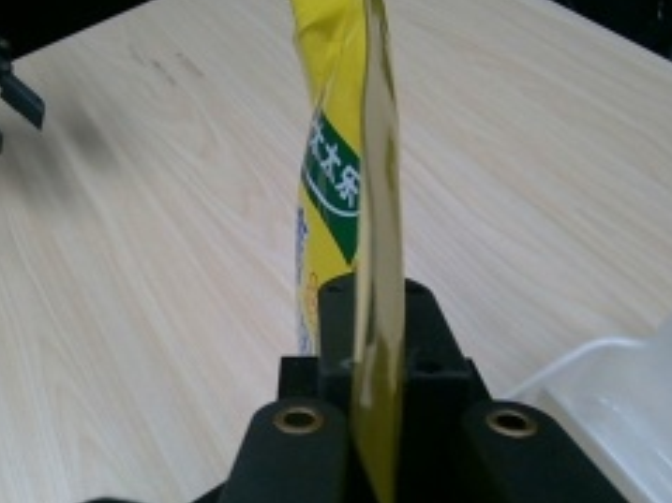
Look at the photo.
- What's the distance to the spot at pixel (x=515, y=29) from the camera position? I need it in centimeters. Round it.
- around 57 cm
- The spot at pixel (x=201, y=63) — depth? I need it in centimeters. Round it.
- around 59 cm
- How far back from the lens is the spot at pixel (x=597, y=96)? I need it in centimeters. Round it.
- around 50 cm
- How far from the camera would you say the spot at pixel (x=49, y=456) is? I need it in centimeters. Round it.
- around 35 cm
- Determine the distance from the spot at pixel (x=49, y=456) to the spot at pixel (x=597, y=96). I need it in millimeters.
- around 476 mm
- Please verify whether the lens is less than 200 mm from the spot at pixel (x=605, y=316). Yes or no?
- no
